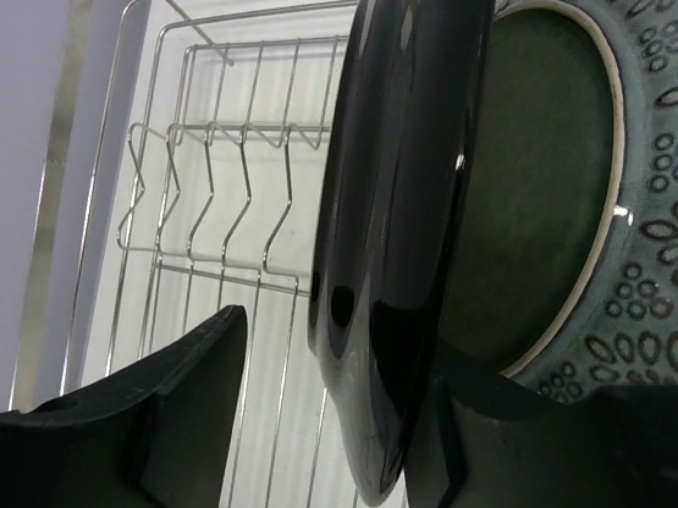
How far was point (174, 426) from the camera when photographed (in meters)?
0.082

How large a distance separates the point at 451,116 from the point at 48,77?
433 millimetres

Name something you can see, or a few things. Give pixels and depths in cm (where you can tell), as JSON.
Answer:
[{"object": "dark plate", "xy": [402, 210]}, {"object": "patterned plate", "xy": [623, 210], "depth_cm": 11.1}, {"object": "rack", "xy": [232, 210], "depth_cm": 36.9}]

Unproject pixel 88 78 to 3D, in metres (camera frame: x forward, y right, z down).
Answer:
(0.432, -0.229, -0.160)

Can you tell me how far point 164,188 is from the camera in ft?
1.320

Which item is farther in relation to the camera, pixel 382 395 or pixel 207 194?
pixel 207 194

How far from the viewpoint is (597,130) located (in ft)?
0.403

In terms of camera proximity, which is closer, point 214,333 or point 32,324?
point 214,333

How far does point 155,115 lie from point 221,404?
364mm

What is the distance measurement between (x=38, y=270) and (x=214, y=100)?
0.605 ft

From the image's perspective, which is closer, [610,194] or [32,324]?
[610,194]

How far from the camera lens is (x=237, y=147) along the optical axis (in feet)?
1.222

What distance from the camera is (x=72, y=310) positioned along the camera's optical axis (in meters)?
0.445

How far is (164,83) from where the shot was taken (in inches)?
16.30

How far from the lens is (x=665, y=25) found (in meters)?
0.115

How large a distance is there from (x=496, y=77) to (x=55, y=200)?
290 mm

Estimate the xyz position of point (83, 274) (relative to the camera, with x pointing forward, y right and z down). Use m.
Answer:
(0.444, -0.241, 0.019)

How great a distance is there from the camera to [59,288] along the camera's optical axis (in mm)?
442
